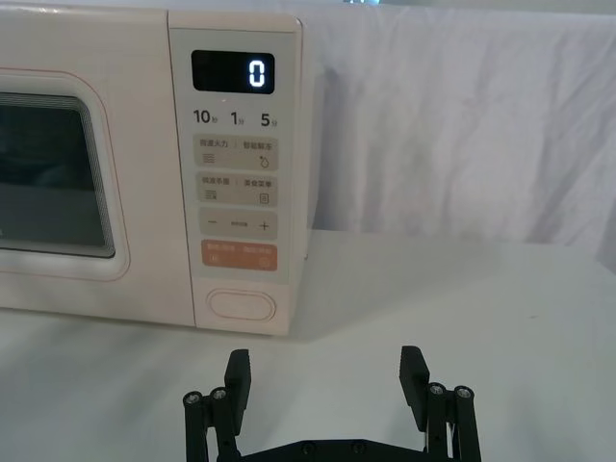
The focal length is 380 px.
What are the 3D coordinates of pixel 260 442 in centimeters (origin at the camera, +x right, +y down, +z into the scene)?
(-3.0, 13.6, 24.5)

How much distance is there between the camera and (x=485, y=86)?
0.532 meters

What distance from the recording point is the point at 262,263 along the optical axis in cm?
28.9

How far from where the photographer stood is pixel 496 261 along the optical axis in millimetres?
488

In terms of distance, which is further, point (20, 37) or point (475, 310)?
point (475, 310)

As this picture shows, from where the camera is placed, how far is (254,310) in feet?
1.015

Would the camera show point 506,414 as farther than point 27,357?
No

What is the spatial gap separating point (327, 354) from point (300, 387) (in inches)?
1.66

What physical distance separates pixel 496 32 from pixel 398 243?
313mm

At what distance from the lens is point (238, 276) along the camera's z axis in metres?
0.296

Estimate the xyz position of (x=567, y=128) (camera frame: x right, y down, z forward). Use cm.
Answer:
(37.6, -15.1, 54.2)

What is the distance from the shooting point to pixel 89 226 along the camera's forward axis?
0.296m

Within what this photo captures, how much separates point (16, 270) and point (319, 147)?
414 mm

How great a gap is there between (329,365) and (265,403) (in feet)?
0.208

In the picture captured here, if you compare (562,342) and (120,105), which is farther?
(562,342)

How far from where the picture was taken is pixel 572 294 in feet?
1.395

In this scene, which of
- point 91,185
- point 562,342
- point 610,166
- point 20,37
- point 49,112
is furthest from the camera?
point 610,166

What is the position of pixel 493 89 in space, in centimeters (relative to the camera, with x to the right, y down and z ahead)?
(26.4, -20.3, 53.3)

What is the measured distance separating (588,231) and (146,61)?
669mm

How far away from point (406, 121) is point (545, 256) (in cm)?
26.8

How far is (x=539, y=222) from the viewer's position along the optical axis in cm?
60.2

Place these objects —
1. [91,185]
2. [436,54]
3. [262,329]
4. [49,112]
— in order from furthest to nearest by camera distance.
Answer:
[436,54]
[262,329]
[91,185]
[49,112]

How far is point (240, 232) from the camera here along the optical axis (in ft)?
0.918
